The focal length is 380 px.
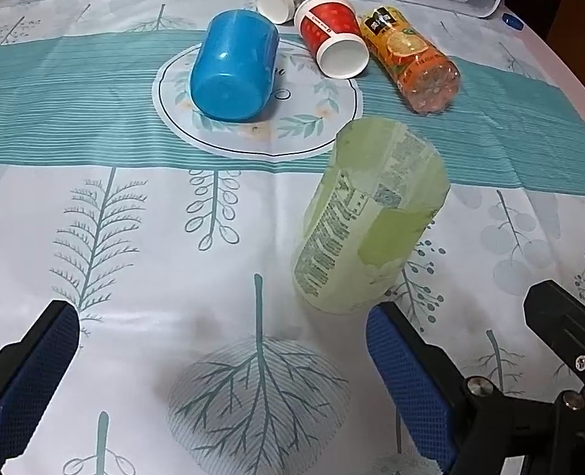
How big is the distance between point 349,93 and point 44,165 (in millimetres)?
292

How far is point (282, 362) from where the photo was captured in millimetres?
211

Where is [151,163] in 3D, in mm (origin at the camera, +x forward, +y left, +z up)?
(274, 108, 57)

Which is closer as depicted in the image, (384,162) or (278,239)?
(384,162)

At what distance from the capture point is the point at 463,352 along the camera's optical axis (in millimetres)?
230

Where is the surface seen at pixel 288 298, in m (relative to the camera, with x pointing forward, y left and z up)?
(0.233, 0.002, -0.038)

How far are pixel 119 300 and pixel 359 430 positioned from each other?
164mm

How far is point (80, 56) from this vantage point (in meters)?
0.344

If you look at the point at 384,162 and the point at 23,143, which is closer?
the point at 384,162

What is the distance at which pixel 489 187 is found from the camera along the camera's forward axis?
0.318 meters

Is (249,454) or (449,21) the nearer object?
(249,454)

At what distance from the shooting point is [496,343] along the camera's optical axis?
23.7 cm

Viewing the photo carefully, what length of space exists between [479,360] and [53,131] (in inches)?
15.33

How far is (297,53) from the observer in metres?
0.386

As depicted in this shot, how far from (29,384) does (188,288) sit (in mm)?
156

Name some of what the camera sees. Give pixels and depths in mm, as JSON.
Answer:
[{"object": "orange juice bottle", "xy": [410, 60], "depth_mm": 321}, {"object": "red paper cup", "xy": [331, 41], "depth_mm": 325}, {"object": "pale green cup", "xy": [372, 216], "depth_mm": 156}, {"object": "blue cup", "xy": [233, 66], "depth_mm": 272}, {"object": "table", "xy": [122, 339], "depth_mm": 202}]

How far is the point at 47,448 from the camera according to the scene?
0.156 metres

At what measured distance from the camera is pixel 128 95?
0.314 m
